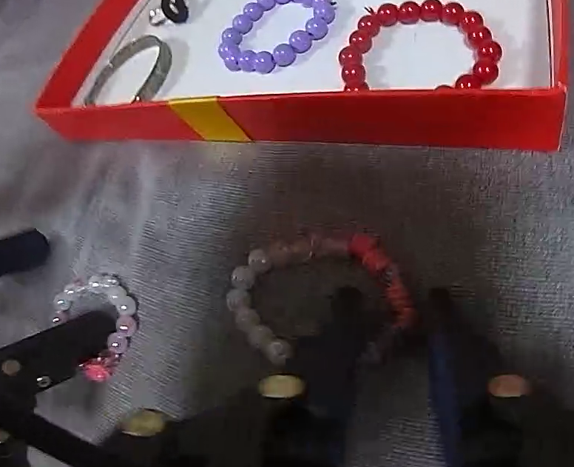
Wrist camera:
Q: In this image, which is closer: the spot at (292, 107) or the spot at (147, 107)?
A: spot at (292, 107)
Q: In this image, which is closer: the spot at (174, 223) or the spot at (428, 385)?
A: spot at (428, 385)
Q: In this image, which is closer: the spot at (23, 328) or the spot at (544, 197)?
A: spot at (544, 197)
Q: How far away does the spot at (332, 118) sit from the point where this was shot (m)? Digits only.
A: 0.149
